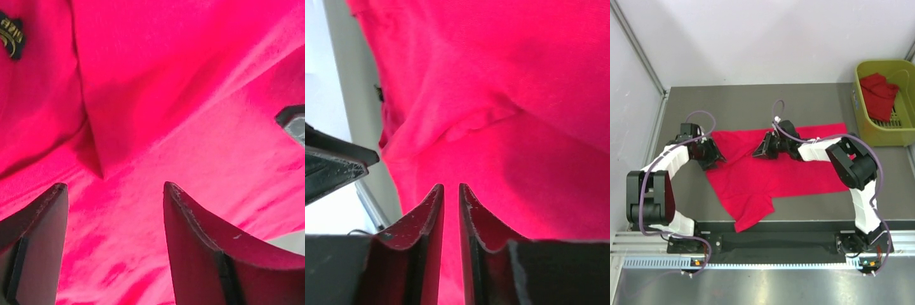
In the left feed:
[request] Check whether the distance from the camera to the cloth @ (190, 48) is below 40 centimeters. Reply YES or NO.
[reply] YES
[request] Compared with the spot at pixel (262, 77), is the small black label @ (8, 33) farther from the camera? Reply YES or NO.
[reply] NO
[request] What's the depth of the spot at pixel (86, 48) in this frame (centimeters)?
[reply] I'd say 14.2 centimeters.
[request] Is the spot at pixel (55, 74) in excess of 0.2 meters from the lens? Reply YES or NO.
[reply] NO
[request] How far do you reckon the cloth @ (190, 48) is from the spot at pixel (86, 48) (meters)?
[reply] Approximately 0.058 meters.
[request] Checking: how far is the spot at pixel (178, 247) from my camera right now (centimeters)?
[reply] I'd say 11.4 centimeters.
